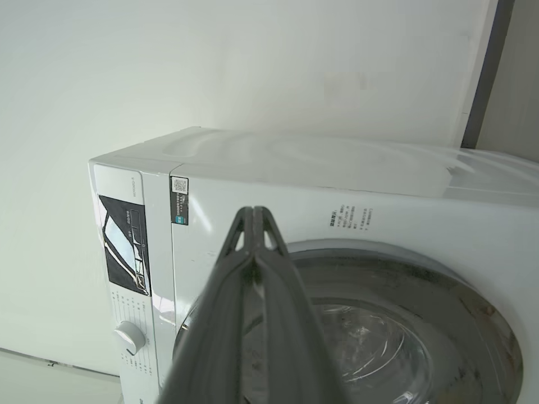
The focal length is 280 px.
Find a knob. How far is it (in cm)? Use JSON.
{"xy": [128, 337], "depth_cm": 45.8}
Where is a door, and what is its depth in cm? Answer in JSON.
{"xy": [398, 280], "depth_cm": 31.5}
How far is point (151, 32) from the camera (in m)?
0.878
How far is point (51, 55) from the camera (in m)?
0.952
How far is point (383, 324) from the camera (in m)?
0.443
